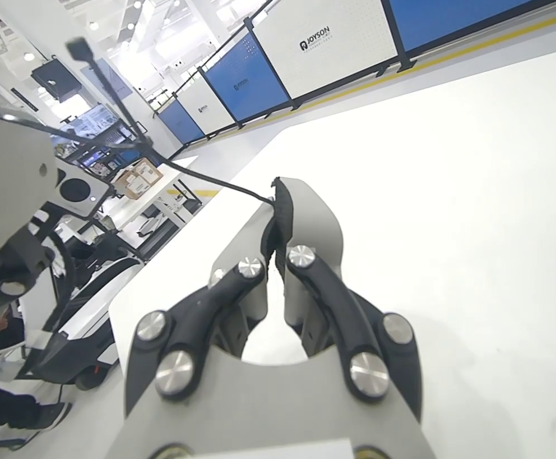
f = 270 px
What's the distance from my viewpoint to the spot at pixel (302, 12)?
204.6 centimetres
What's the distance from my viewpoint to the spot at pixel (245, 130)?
343.7 centimetres
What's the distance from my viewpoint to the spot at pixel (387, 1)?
167.0 centimetres
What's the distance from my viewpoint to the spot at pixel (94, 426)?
133.6 centimetres
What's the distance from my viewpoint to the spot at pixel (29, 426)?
148.8 centimetres
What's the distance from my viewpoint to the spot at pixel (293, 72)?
259.4 centimetres
